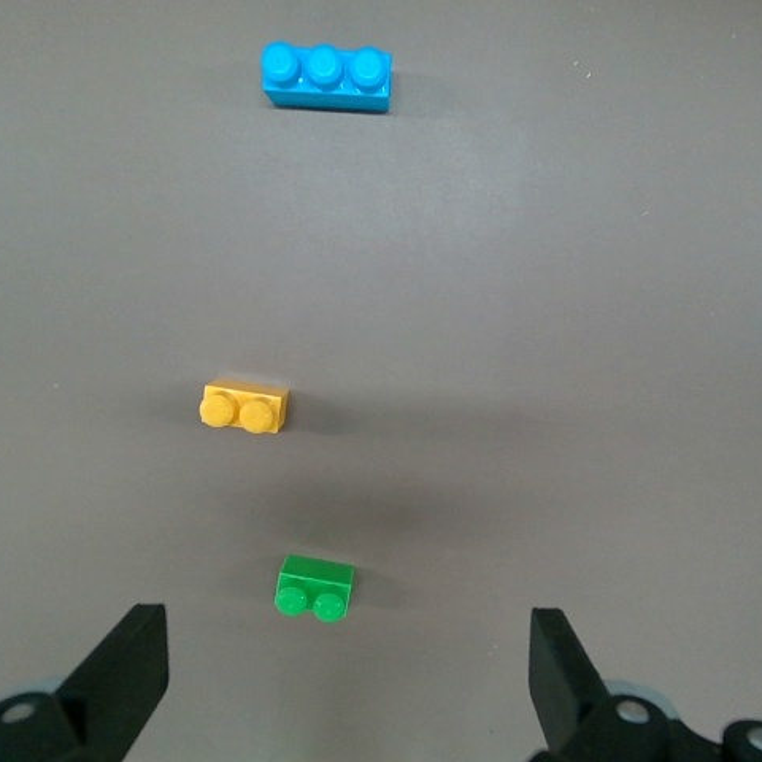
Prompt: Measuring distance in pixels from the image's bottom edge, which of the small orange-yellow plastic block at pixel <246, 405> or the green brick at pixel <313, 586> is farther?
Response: the small orange-yellow plastic block

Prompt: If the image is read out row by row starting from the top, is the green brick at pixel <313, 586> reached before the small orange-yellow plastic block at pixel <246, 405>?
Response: no

